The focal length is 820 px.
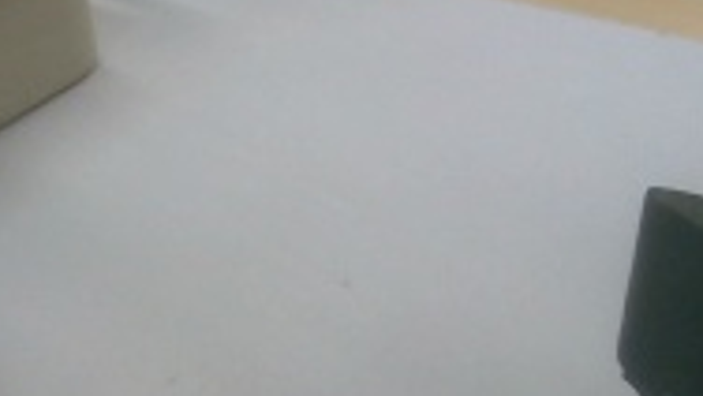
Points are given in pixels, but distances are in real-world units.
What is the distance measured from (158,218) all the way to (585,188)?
0.175 m

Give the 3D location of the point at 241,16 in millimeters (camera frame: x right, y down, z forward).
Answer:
(-67, -109, 483)

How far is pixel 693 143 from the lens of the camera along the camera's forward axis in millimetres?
368

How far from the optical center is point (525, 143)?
0.372m

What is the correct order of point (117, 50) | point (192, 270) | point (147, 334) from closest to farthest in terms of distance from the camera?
point (147, 334) < point (192, 270) < point (117, 50)

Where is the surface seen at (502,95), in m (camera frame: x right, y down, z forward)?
(0.070, -0.049, 0.403)

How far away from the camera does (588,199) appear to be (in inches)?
13.45

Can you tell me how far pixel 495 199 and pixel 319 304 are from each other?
90mm

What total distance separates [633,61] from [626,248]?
137mm

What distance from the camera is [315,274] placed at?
1.025 feet

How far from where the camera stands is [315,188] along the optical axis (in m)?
0.352

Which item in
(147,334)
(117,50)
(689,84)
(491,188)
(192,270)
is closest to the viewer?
(147,334)

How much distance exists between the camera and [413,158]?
367 millimetres

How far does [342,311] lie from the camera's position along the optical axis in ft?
0.976

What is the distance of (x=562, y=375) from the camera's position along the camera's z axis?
27.5 centimetres

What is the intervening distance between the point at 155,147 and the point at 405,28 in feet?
0.534

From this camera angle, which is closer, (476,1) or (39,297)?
(39,297)

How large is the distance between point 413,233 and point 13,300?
15.9cm

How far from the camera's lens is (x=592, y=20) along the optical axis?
456 mm

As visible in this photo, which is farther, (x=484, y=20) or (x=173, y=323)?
(x=484, y=20)

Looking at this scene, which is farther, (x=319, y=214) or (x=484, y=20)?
(x=484, y=20)

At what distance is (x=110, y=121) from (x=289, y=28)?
4.92 inches

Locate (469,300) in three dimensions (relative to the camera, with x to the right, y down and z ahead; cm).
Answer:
(4.0, 3.6, 30.1)
